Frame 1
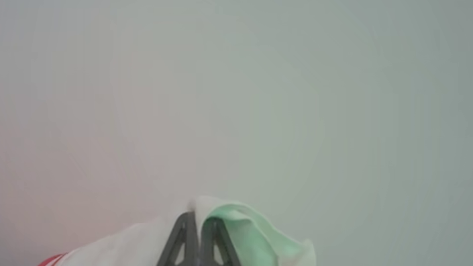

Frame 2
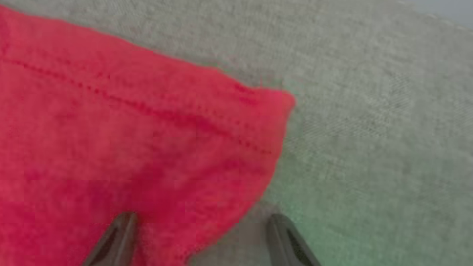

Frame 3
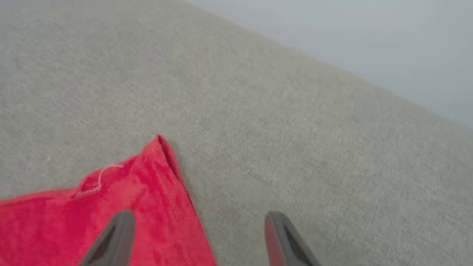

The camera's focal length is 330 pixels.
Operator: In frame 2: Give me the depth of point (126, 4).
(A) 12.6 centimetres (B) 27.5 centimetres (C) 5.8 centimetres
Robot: A
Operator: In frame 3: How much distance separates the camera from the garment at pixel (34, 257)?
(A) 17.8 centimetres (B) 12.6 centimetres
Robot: A
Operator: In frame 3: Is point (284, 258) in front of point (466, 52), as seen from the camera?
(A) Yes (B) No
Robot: A
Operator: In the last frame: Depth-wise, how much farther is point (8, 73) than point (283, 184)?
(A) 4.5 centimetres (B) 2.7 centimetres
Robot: A
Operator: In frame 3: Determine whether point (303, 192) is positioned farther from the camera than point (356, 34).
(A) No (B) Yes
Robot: A
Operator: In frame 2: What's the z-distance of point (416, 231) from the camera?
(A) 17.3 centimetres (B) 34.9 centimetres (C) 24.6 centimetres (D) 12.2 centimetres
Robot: D
